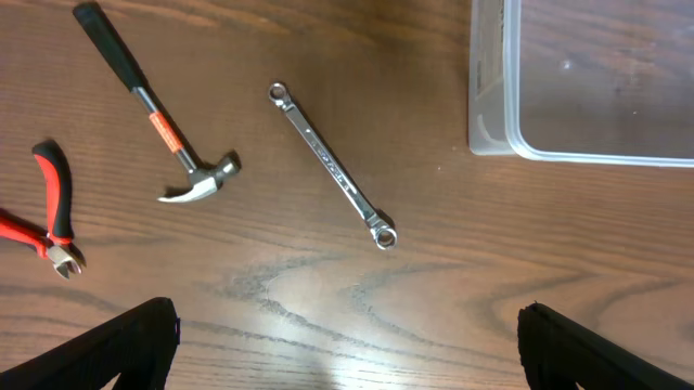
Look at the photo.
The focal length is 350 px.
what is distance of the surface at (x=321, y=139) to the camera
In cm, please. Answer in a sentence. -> Along the camera's viewing axis, the surface at (x=321, y=139) is 29.7 cm out.
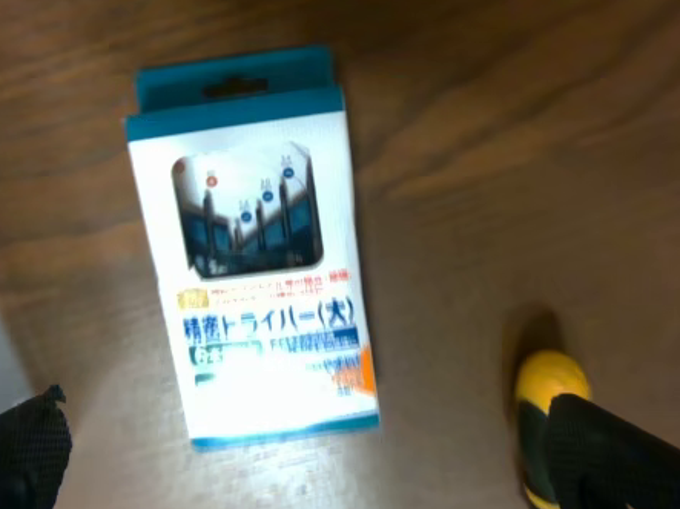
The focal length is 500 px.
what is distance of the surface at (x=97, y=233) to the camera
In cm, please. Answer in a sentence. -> Along the camera's viewing axis, the surface at (x=97, y=233) is 19.5 cm out.
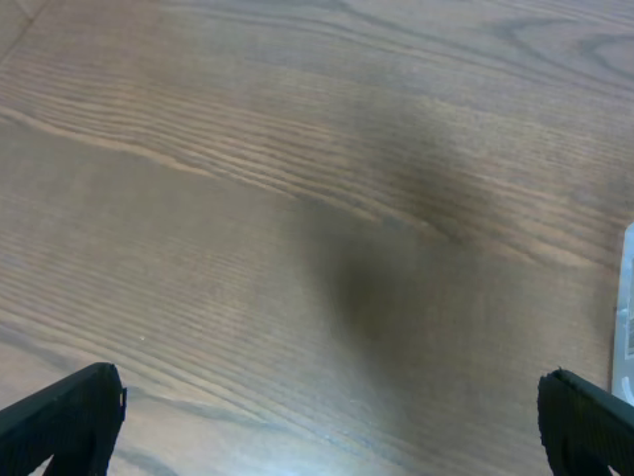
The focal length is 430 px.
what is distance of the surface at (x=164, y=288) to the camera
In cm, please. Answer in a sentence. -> Along the camera's viewing axis, the surface at (x=164, y=288) is 36.4 cm out.
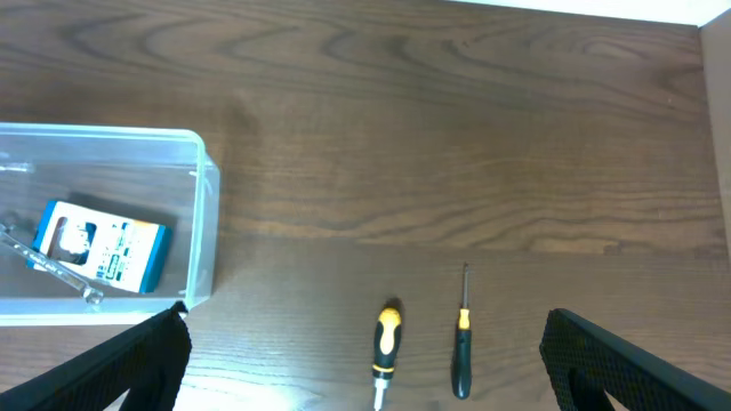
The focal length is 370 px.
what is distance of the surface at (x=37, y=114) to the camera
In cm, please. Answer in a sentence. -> Along the camera's viewing axis, the surface at (x=37, y=114) is 45.7 cm out.
